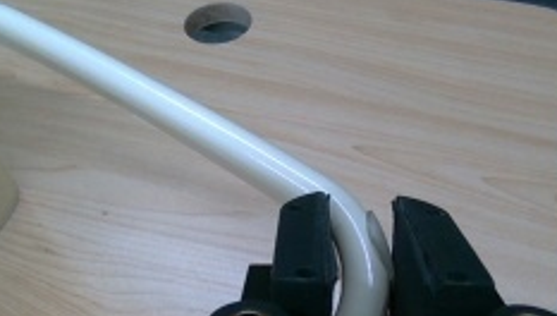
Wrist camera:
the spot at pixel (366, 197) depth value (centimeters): 28.3
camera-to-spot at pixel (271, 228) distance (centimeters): 27.6
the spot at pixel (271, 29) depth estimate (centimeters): 38.7
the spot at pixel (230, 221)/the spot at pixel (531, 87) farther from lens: spot at pixel (531, 87)
